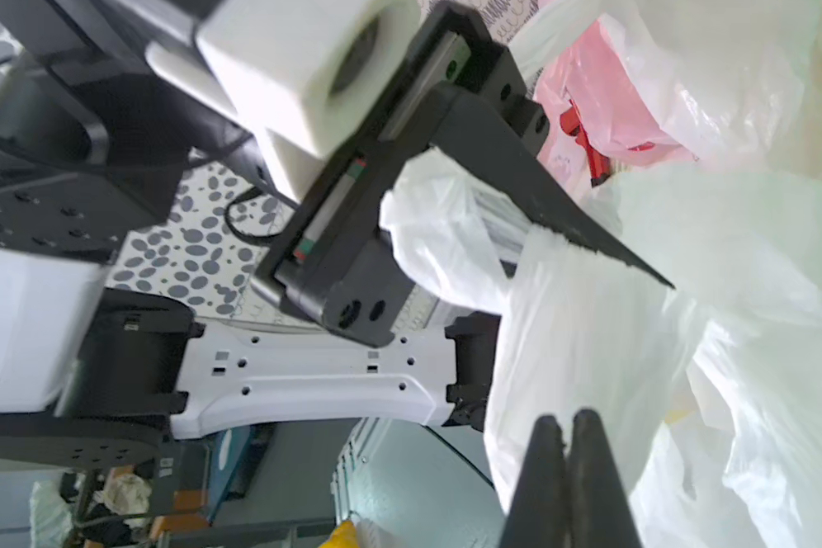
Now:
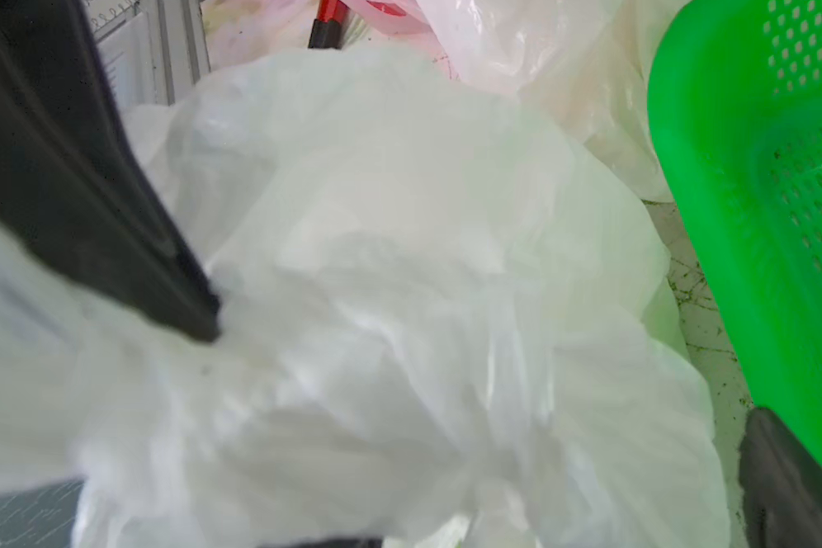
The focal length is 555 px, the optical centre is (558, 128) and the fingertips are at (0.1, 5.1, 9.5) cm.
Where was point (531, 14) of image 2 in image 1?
[749, 105]
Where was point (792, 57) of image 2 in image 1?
out of view
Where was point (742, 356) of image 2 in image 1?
out of view
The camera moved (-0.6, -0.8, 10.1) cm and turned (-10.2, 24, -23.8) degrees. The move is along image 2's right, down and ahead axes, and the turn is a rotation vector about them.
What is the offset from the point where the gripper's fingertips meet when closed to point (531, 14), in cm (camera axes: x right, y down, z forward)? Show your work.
Match in image 1: (749, 105)
Lens distortion: small, but non-square pixels can throw off triangulation
Depth by eye: about 22.2 cm
Right of the camera: about -1.1 cm
Down from the camera: about -4.3 cm
Offset = (right, down, depth) - fingertips = (-1.1, -4.3, 22.2) - (0.1, 5.1, 9.5) = (-1.2, -9.4, 12.7) cm
Between the fingers? no
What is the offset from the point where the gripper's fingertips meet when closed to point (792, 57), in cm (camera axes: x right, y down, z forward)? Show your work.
Match in image 1: out of view, so can't triangulate
Depth by eye: about 28.5 cm
Right of the camera: about 12.0 cm
Down from the camera: about -3.4 cm
Offset = (right, down, depth) - fingertips = (12.0, -3.4, 28.5) - (0.1, 5.1, 9.5) = (11.9, -8.5, 19.0) cm
Between the fingers? no
